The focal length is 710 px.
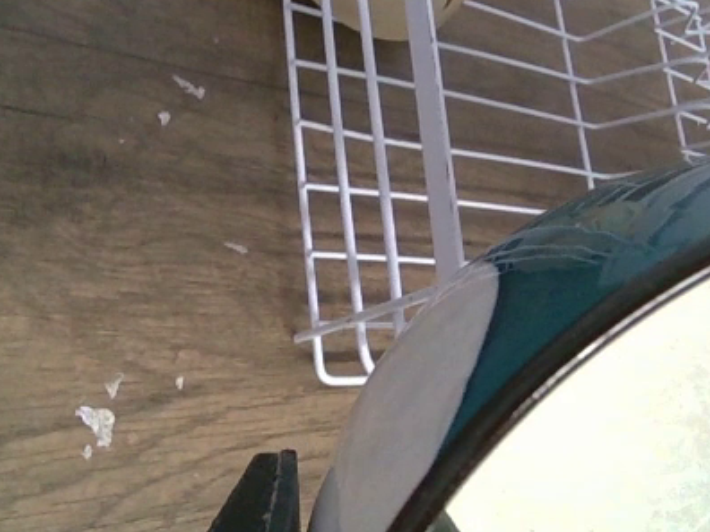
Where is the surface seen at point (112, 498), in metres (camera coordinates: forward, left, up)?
(0.235, 0.082, -0.078)

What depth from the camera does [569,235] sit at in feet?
0.267

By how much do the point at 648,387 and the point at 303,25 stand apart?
0.890ft

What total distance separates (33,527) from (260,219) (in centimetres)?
14.1

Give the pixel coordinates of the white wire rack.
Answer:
[553,72]

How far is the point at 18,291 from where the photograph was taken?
0.232 metres

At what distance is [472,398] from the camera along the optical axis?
69 mm

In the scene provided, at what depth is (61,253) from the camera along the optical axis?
243 millimetres

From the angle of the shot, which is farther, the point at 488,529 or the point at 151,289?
the point at 151,289

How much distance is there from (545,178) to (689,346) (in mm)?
323

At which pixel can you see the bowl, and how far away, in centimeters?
(642, 411), 11.0 centimeters

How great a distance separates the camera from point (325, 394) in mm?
294

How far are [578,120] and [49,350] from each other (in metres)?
0.347

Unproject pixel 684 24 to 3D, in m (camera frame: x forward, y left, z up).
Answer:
(0.572, -0.268, 0.197)

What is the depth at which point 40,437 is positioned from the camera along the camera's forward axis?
22.6cm

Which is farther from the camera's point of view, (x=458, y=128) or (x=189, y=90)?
(x=458, y=128)

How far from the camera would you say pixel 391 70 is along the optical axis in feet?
1.188

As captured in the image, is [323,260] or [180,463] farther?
[323,260]

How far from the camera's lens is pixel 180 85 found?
0.287 metres
